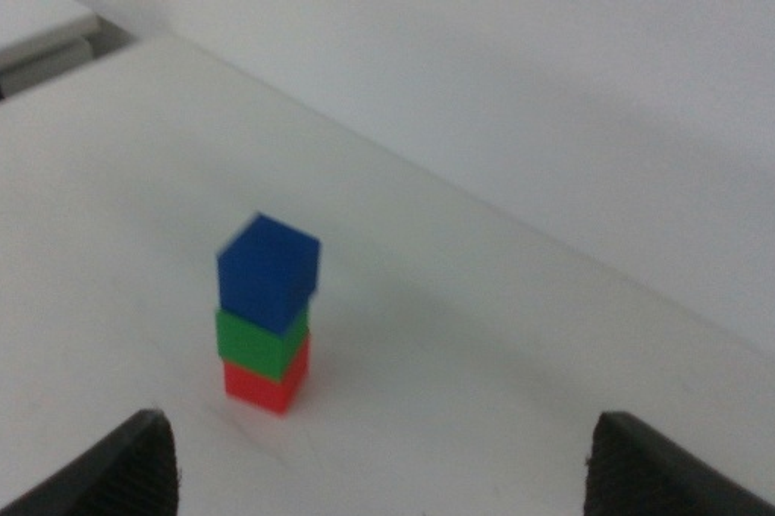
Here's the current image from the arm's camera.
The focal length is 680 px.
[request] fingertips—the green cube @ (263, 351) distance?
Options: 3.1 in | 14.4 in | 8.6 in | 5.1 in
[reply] 14.4 in
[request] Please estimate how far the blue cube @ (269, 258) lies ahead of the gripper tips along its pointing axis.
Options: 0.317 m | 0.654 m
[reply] 0.317 m
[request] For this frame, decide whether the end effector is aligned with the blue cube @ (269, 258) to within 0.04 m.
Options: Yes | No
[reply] No
